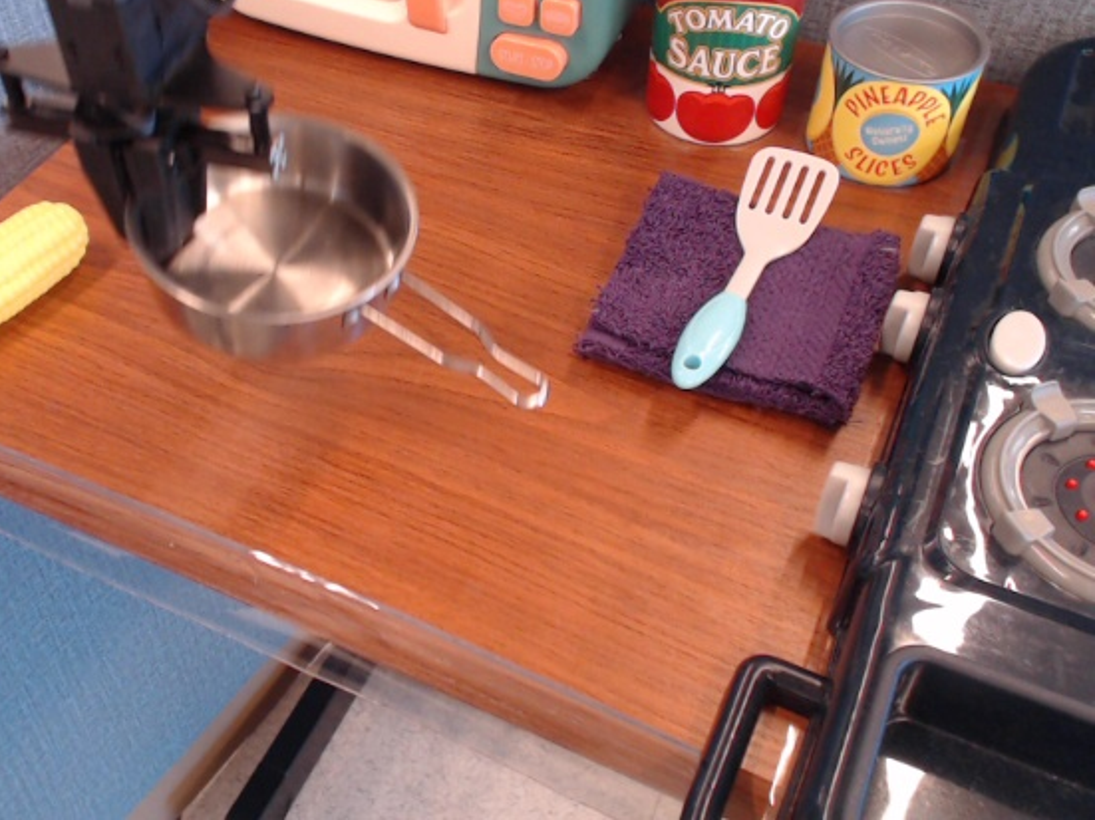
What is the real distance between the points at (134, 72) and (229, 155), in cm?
4.0
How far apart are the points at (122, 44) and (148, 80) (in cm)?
1.4
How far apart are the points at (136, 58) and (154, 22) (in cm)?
1.3
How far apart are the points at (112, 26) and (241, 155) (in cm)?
5.6
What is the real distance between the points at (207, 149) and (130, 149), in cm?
3.0
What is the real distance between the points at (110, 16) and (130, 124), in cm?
4.7
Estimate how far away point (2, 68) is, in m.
0.395
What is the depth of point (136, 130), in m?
0.398
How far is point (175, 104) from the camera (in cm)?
37.8
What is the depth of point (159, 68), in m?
0.380
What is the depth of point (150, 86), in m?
0.377
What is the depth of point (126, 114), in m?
0.403
